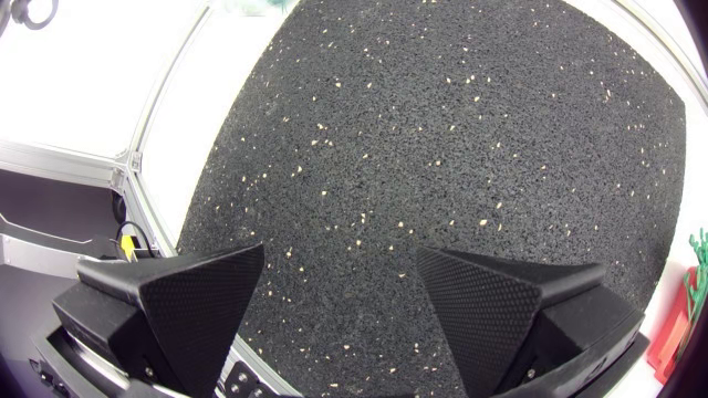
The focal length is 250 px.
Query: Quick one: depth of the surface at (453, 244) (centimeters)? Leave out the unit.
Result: 19.3
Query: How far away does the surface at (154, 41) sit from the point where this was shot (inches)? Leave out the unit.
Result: 16.4
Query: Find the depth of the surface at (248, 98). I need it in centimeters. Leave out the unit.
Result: 31.6
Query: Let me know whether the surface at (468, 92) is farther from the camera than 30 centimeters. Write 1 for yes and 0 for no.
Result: 0
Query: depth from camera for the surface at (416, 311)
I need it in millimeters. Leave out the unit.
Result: 196
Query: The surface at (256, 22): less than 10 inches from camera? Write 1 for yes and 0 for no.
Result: 0
